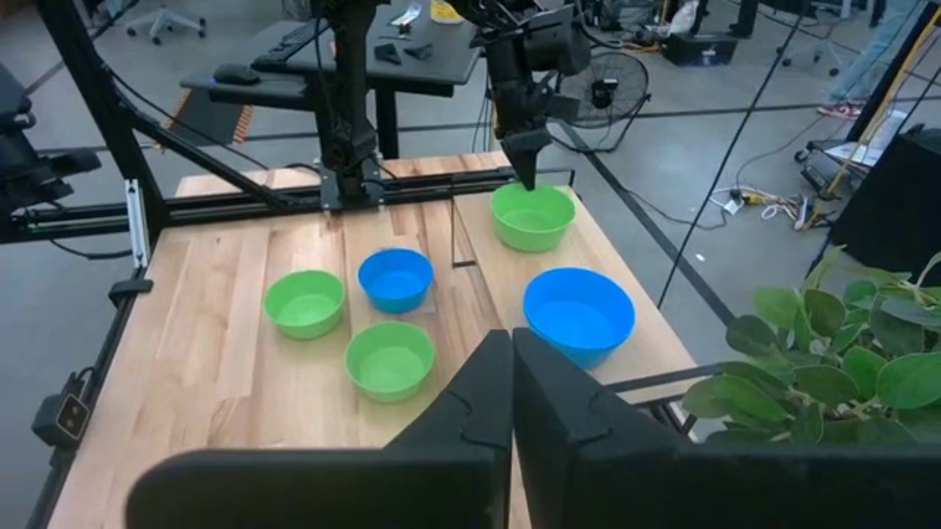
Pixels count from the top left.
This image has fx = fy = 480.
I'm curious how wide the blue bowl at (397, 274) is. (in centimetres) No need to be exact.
12
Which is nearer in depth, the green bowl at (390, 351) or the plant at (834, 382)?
plant
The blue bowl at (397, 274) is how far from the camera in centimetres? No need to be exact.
82
